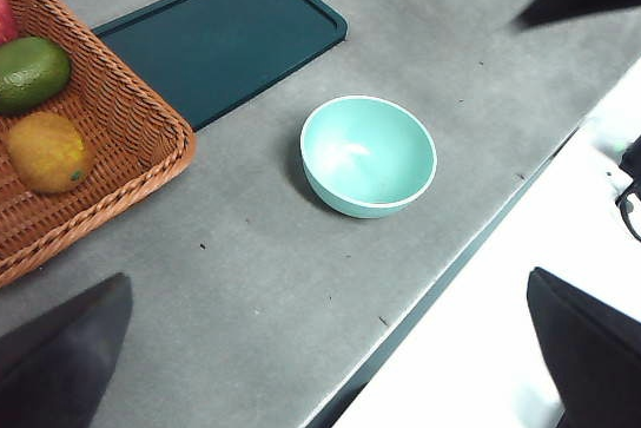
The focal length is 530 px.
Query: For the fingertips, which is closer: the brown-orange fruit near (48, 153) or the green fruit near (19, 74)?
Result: If you compare the brown-orange fruit near (48, 153) and the green fruit near (19, 74), the one nearest the gripper jaws is the brown-orange fruit.
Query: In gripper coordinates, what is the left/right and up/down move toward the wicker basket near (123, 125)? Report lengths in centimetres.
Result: Aligning the claw with the wicker basket near (123, 125) in the gripper's own frame takes 18.0cm left and 6.6cm down.
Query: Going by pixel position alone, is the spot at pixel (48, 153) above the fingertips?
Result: Yes.
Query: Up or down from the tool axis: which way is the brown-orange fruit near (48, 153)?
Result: For pointing at the brown-orange fruit near (48, 153), the required vertical shift in gripper coordinates is down.
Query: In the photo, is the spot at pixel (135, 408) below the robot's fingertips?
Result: Yes.
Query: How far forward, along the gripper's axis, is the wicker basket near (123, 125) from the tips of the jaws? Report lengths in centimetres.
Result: The along-axis distance from the fingertips to the wicker basket near (123, 125) works out to 33.5cm.
